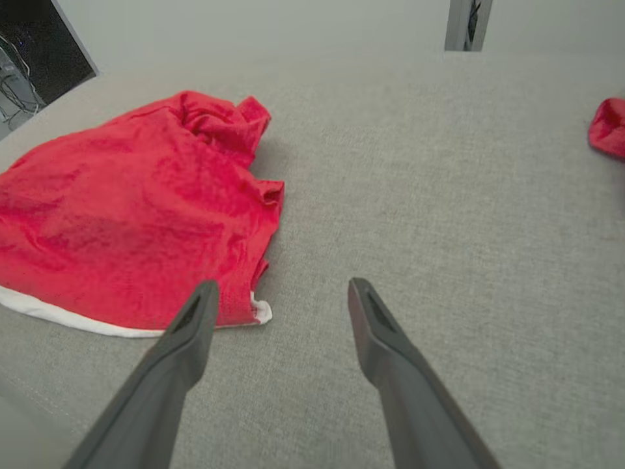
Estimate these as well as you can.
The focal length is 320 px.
Question: which is nearer, the point at 476,196 or the point at 433,384
Answer: point at 433,384

Question: Guess how far the point at 108,389 is from the lens. Report lengths in centimeters. Number only.
Answer: 18.1

Question: Can you measure the point at 297,333 to the point at 108,389 (centimeters)? Number only.
Answer: 12.5

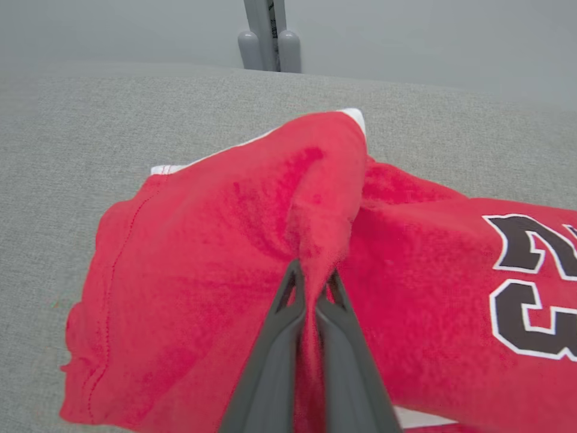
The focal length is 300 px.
Question: which is nearer, the red jersey at pixel 529,282 or the point at 49,89
Answer: red jersey at pixel 529,282

Question: Guess how far the point at 466,108 is from the lens. Report lengths in centimeters. Number only.
Answer: 28.6

Question: Can you measure the red jersey at pixel 529,282 to the point at 49,89 (centimeters)? Number only.
Answer: 44.8

